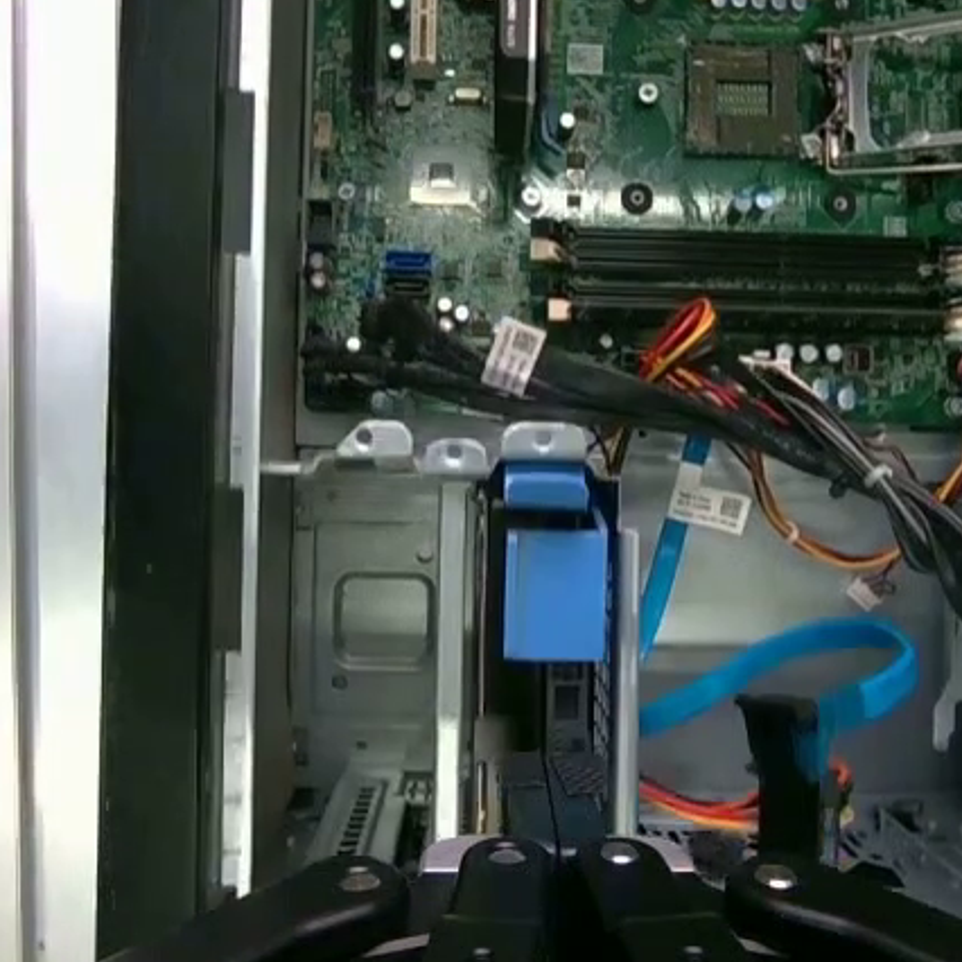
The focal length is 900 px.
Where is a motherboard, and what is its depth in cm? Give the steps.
Position in the image: (576, 95)
Edge pixels: (309, 143), (921, 163)
Size in pixels = √((921 − 309)² + (163 − 143)²) = 612 px
Real size ≈ 22.3 cm
Depth = focal length × real size ÷ size in pixels = 900 × 22.3 ÷ 612 = 32.8 cm
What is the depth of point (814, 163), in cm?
32.7
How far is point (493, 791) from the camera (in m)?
0.187
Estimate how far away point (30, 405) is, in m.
0.342
